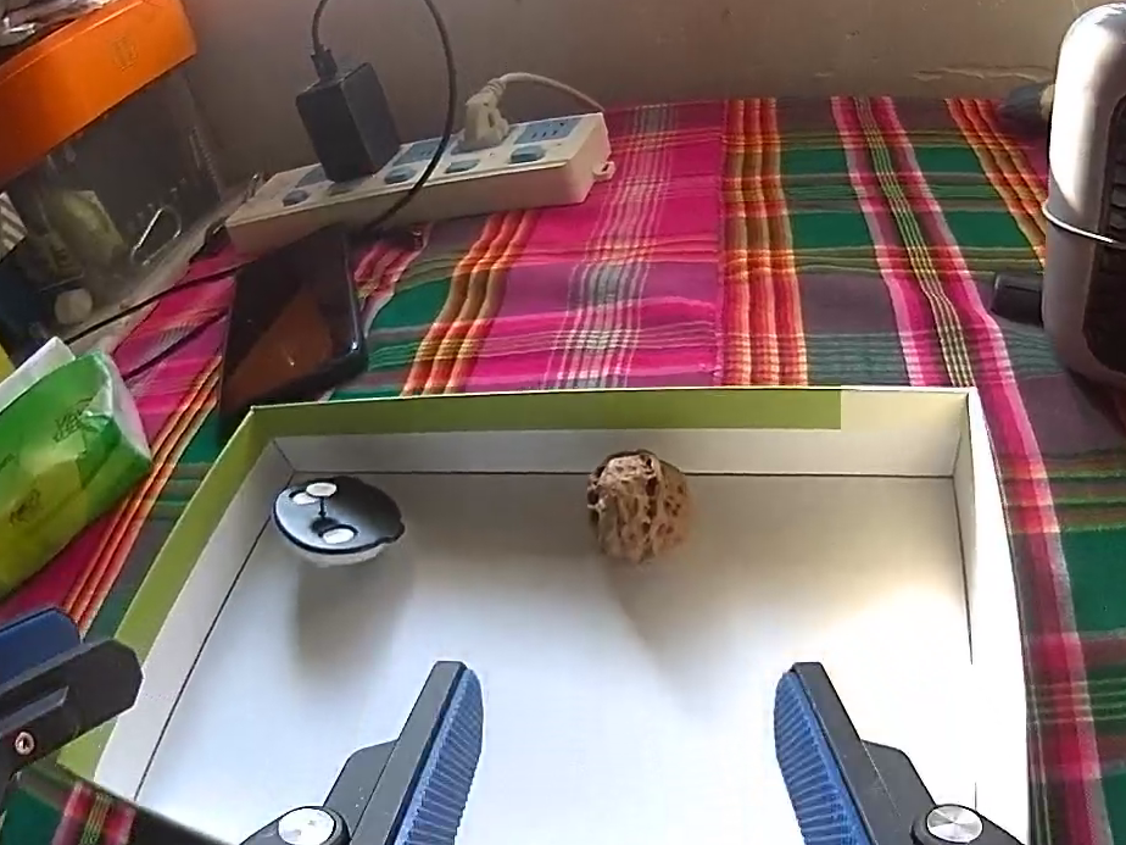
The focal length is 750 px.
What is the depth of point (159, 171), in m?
0.48
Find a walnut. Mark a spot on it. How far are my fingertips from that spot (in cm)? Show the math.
Where the fingertips would meet: pixel (628, 700), depth ≈ 12.9 cm
Walnut: pixel (636, 496), depth ≈ 19.7 cm
Ahead = object depth - fingertip depth = 19.7 - 12.9 = 6.8 cm
Right of the fingertips ≈ 0.3 cm
Down from the fingertips ≈ -3.6 cm
Distance = √(ahead² + right² + down²) = √(6.8² + 0.3² + (-3.6)²) = 7.7 cm
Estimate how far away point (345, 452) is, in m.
0.26
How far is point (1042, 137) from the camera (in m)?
0.36
